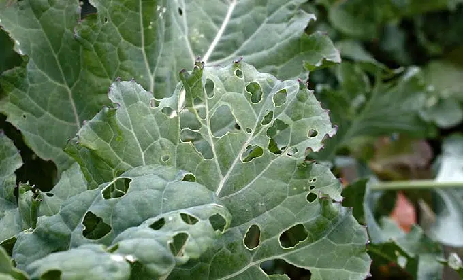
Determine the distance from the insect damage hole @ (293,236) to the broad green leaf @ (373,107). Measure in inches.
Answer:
Best guess: 10 inches.
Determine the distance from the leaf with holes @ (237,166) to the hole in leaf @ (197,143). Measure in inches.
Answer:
Best guess: 2 inches.
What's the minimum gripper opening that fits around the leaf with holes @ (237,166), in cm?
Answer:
Around 23 centimeters, I'd say.
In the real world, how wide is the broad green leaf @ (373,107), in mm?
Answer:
It's about 106 millimeters across.
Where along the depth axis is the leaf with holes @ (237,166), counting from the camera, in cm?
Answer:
Depth: 65 centimeters.
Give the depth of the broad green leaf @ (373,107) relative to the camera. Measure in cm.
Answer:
Depth: 96 centimeters.
